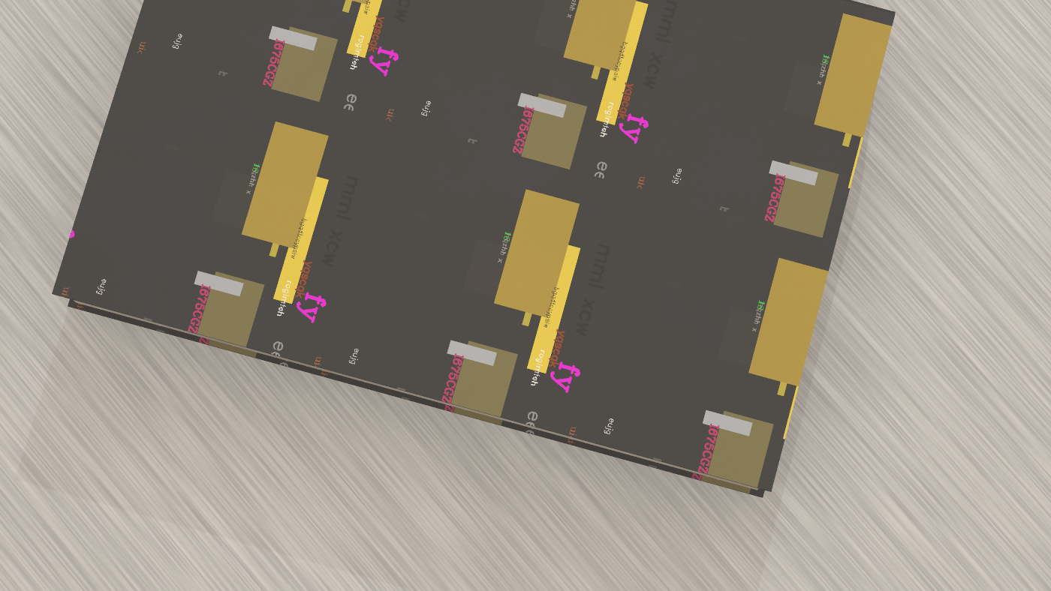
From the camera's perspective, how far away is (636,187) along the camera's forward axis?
0.602m

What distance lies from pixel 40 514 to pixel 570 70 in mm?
184

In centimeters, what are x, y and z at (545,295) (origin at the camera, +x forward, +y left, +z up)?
(59.7, -0.5, 0.0)

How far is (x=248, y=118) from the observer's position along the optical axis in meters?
0.605

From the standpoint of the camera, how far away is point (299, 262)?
599 mm

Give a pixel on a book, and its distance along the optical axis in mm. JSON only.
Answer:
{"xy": [495, 205], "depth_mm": 601}

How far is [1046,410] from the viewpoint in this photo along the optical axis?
61.5cm

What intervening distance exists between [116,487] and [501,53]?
0.506ft

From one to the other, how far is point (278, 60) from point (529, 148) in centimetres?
7.1

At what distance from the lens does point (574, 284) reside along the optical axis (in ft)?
1.961

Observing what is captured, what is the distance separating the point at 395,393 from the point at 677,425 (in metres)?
0.078

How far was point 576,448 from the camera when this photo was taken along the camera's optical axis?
61.3cm

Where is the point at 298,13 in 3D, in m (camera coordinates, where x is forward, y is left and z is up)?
(0.609, 0.060, 0.075)

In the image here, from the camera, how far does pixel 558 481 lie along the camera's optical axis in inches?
24.08

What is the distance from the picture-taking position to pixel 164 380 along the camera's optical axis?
616 mm
